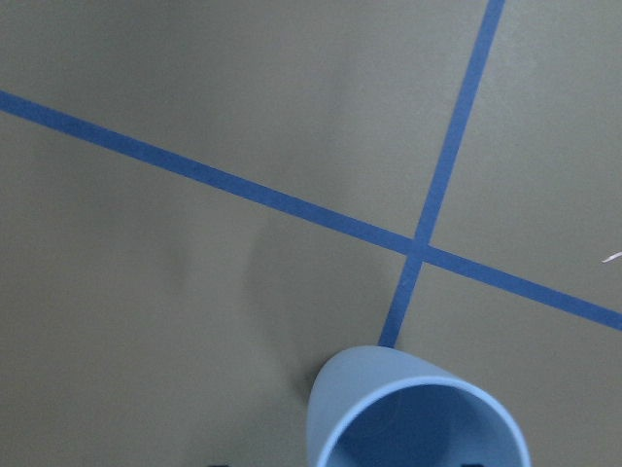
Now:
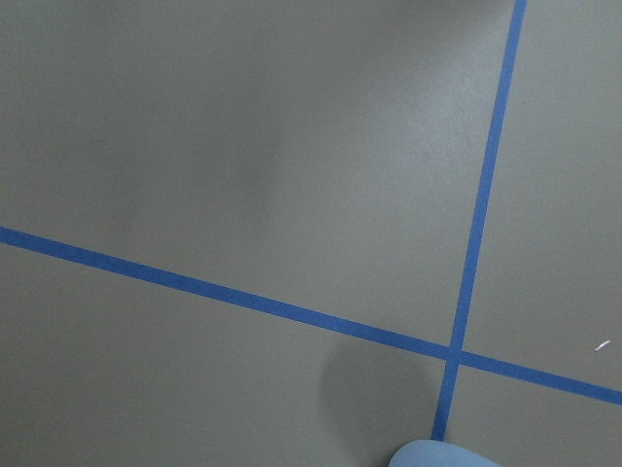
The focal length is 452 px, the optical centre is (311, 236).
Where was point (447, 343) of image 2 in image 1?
[410, 235]
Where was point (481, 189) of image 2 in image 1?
[477, 44]
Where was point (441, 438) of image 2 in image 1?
[391, 345]
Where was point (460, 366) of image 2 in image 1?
[424, 264]
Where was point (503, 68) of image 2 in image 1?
out of view
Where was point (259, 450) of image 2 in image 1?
[162, 340]
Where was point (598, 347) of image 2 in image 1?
[606, 260]
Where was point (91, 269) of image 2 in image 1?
out of view
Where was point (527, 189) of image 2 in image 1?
[538, 49]
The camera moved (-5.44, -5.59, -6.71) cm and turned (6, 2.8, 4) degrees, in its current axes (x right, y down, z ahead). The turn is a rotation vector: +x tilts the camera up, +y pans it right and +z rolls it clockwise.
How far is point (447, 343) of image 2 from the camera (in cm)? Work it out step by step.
In image 1: (410, 235)
Lens distortion: small
Corrected for the turn = (410, 235) rotated by (-6, -2.8, -4) degrees = (389, 276)
Shift in y = 276 - 343 = -67 px
Pixels from centre = 276 - 236 = 40 px
Depth = (focal length · move down - pixels from centre · move ahead) / shift = (452 · (-5.59) - 40 · (-6.71)) / (-67) = (-2526.68 - (-268.4)) / (-67) = -2258.28 / (-67) = 33.7 cm
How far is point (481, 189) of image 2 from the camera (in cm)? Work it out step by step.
In image 1: (477, 44)
Lens distortion: small
Corrected for the turn = (477, 44) rotated by (-6, -2.8, -4) degrees = (435, 91)
Shift in y = 91 - 189 = -98 px
Pixels from centre = 91 - 236 = -145 px
Depth = (focal length · move down - pixels from centre · move ahead) / shift = (452 · (-5.59) - (-145) · (-6.71)) / (-98) = (-2526.68 - 972.95) / (-98) = -3499.63 / (-98) = 35.7 cm
